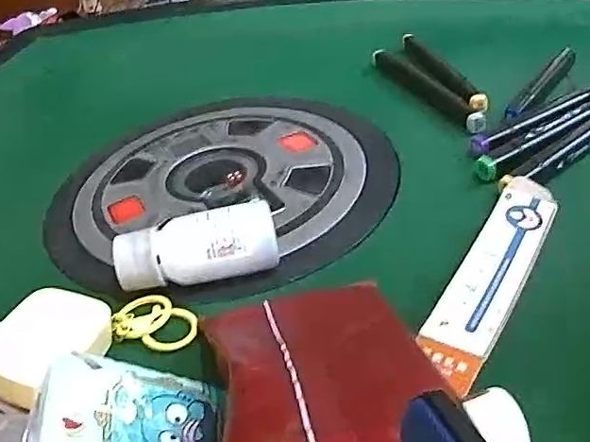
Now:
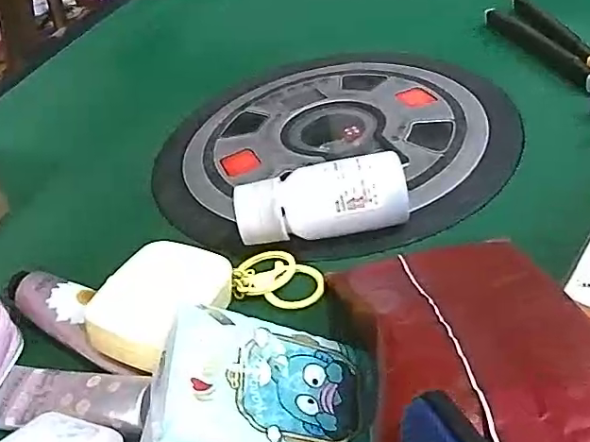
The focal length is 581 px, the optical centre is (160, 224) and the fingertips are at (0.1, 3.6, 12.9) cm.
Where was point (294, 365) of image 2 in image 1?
[157, 405]
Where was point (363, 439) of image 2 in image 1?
out of view
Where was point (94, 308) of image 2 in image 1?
out of view
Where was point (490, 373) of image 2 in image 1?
[324, 414]
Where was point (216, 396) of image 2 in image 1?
[85, 433]
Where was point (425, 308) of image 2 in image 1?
[276, 353]
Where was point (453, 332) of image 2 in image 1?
[297, 377]
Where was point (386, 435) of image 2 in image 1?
out of view
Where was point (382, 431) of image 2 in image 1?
out of view
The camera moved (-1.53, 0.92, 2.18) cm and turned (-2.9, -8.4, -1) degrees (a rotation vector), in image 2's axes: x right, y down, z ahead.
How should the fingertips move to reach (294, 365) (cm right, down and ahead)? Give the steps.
Match in image 1: (157, 405)
Lens distortion: too large to triangulate
Estimated depth ~ 17.7 cm
Right of the camera ~ 4.2 cm
Down from the camera ~ 4.5 cm
Offset = (right, down, depth) - fingertips = (4.2, 4.5, 17.7) - (0.1, 3.6, 12.9) = (4.1, 0.9, 4.8) cm
Between the fingers? no
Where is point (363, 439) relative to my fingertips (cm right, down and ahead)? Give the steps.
Match in image 1: out of view, so can't triangulate
Estimated depth ~ 15.8 cm
Right of the camera ~ 6.1 cm
Down from the camera ~ 6.4 cm
Offset = (right, down, depth) - fingertips = (6.1, 6.4, 15.8) - (0.1, 3.6, 12.9) = (6.0, 2.8, 2.9) cm
Between the fingers? no
